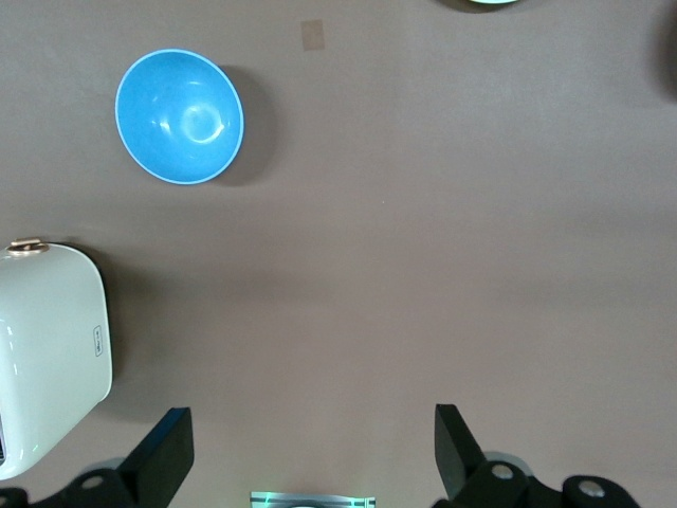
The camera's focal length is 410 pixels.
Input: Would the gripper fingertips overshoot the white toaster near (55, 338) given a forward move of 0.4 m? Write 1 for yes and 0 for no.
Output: 1
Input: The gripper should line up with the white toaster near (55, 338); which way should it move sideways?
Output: left
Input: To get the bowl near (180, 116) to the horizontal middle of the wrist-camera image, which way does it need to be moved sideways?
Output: right
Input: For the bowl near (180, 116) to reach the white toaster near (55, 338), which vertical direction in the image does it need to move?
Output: down
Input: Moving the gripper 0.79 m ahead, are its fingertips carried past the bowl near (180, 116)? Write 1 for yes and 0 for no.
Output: 1
